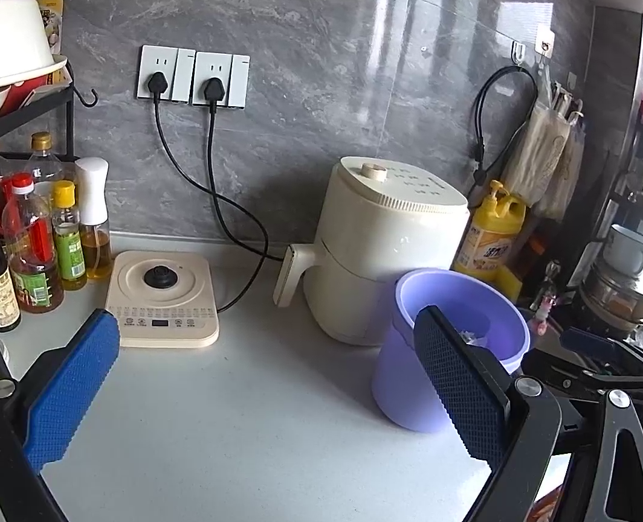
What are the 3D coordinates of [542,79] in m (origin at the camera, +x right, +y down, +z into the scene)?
(0.511, -0.370, 0.648)

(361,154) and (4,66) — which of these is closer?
(4,66)

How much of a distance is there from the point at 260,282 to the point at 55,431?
0.601m

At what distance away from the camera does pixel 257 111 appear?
55.8cm

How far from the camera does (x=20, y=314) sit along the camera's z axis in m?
0.425

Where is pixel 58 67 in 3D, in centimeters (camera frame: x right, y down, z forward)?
(-21.7, -15.8, 22.3)

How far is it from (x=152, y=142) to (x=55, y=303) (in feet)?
1.001

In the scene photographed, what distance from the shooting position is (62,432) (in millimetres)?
70

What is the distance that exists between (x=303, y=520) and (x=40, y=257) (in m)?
0.472

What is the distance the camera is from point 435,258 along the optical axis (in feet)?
1.701

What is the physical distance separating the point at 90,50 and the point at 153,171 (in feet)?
0.759

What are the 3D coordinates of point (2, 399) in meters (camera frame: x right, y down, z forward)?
(-0.068, 0.035, 0.056)

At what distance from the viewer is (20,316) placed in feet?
1.363

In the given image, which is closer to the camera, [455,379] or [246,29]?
[455,379]

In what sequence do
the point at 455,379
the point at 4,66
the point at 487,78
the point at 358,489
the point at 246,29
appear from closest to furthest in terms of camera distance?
the point at 455,379, the point at 4,66, the point at 358,489, the point at 246,29, the point at 487,78

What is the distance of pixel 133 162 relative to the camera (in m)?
0.538

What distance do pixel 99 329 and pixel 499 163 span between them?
2.741ft

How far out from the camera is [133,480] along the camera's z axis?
1.009 feet

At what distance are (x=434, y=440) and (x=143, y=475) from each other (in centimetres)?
36.1

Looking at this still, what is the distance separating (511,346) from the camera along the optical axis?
1.423 feet

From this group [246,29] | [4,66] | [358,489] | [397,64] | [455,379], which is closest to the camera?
[455,379]

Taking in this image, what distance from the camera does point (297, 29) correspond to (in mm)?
500

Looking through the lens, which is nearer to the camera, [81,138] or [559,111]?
[81,138]
